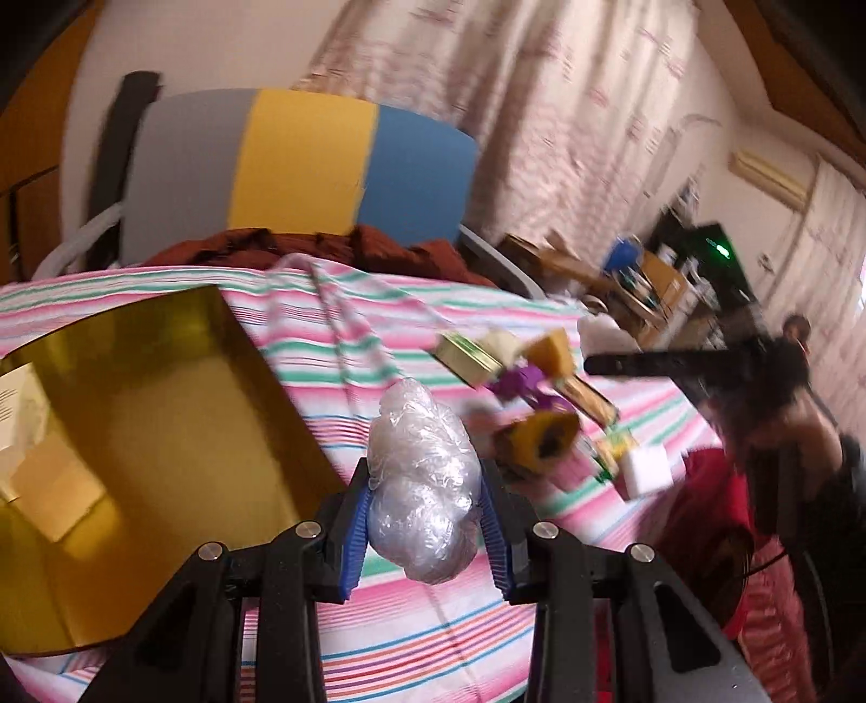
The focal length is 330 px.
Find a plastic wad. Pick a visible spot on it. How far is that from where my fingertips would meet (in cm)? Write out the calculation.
Where the fingertips would meet: pixel (424, 464), depth ≈ 13.1 cm
Plastic wad: pixel (422, 487), depth ≈ 10.0 cm
Forward = object depth - fingertip depth = 10.0 - 13.1 = -3.1 cm
Right of the fingertips ≈ -0.1 cm
Down from the fingertips ≈ -0.1 cm
Distance = √(forward² + right² + down²) = √((-3.1)² + (-0.1)² + (-0.1)²) = 3.1 cm
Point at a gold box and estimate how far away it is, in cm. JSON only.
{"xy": [162, 411], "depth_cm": 21.2}
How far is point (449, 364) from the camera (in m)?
0.392
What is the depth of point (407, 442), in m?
0.108
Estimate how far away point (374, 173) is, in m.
0.855
